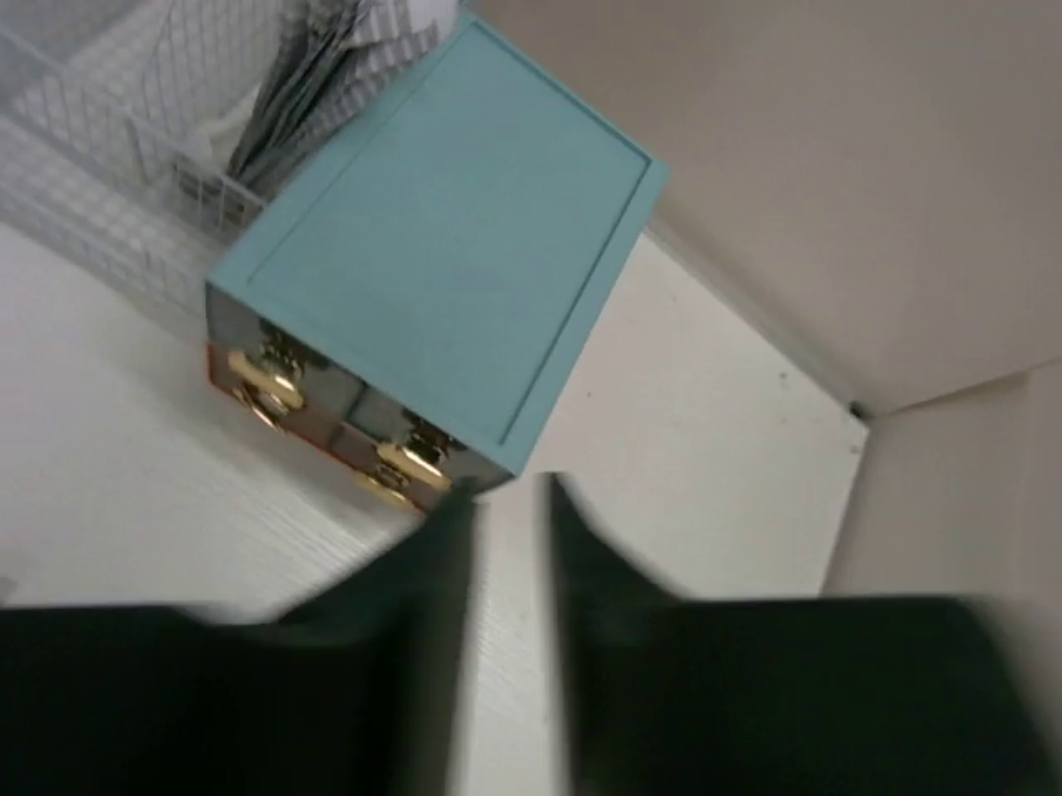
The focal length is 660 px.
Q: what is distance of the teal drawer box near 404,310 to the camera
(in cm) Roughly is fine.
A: 31
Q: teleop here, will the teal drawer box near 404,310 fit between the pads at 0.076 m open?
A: no
